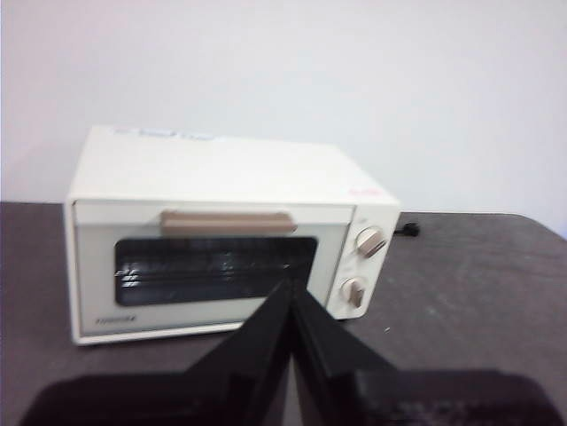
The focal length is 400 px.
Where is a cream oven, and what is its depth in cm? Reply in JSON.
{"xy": [186, 225], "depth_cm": 37.8}
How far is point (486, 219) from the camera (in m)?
1.06
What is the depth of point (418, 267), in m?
0.77
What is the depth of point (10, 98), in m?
0.64
